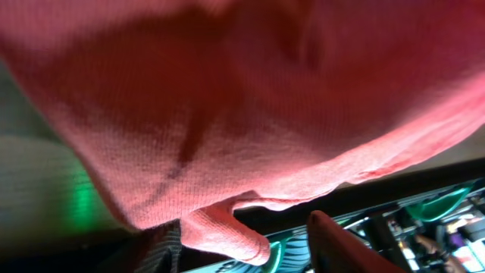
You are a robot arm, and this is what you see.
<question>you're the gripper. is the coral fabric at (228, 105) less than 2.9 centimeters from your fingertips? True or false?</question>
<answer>False</answer>
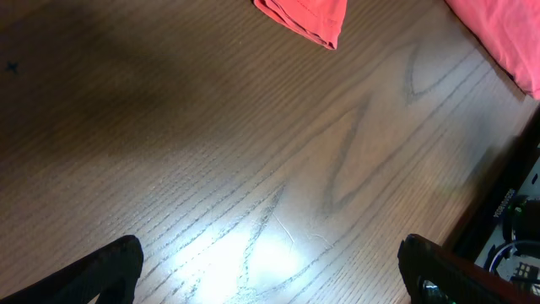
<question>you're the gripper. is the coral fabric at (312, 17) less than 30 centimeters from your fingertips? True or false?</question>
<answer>True</answer>
